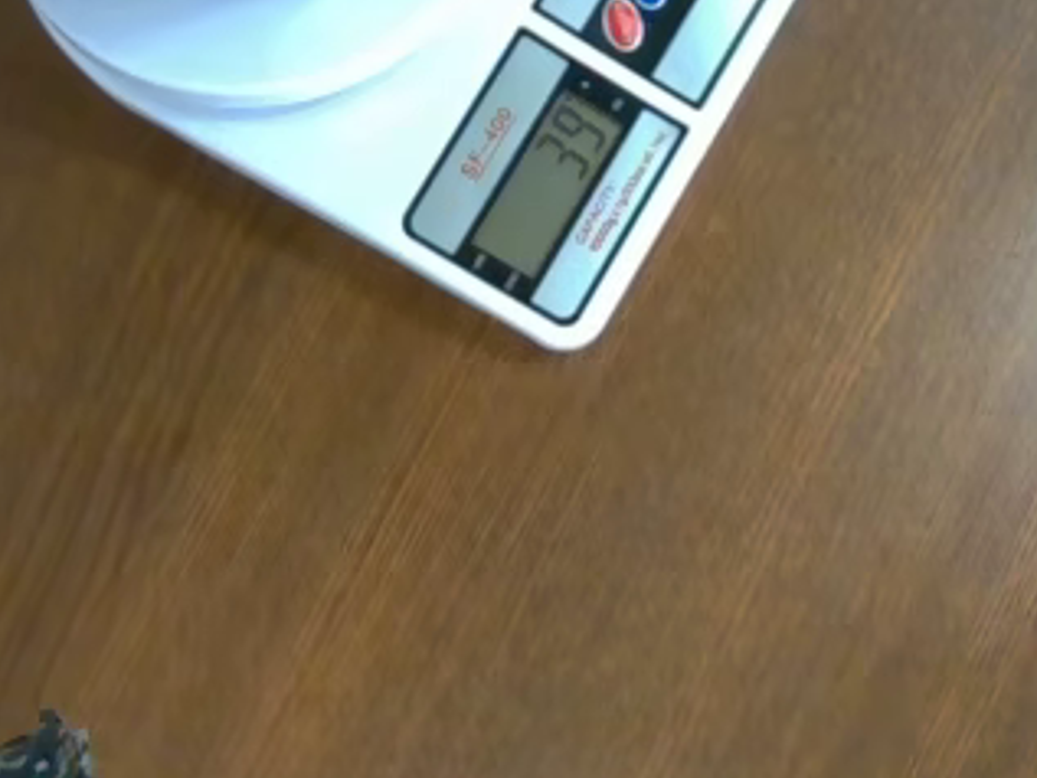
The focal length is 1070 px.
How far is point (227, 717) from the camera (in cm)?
30.2
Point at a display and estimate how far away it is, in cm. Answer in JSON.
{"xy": [577, 138], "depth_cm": 30.0}
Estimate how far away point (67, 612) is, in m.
0.305
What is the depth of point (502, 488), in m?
0.308
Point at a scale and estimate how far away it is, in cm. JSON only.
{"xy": [453, 47], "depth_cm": 29.7}
